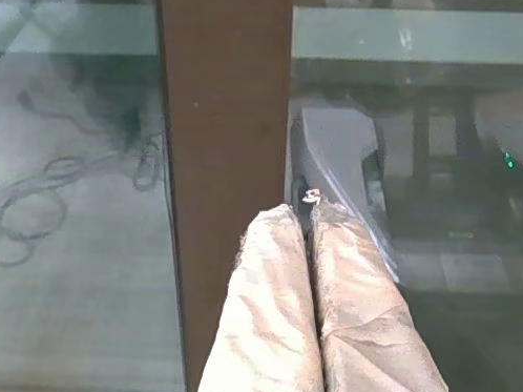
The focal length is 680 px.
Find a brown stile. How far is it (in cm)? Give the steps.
Location: (226, 119)
Edges: (167, 140), (285, 140)
Apparent size = 285 − 167 = 118 px
True size ≈ 8.3 cm
Distance = focal length × true size / apparent size = 680 × 8.3 / 118 = 47.8 cm
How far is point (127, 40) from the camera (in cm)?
47.3
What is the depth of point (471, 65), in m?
0.50
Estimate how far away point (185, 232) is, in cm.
55.0
